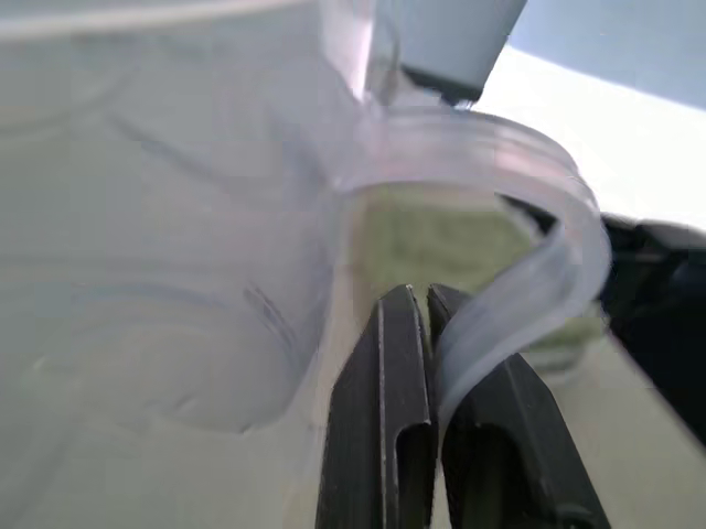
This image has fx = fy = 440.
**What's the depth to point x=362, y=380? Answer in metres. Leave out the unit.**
0.064

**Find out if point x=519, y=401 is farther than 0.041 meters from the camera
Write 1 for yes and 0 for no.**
1

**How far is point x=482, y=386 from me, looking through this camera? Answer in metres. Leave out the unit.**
0.062

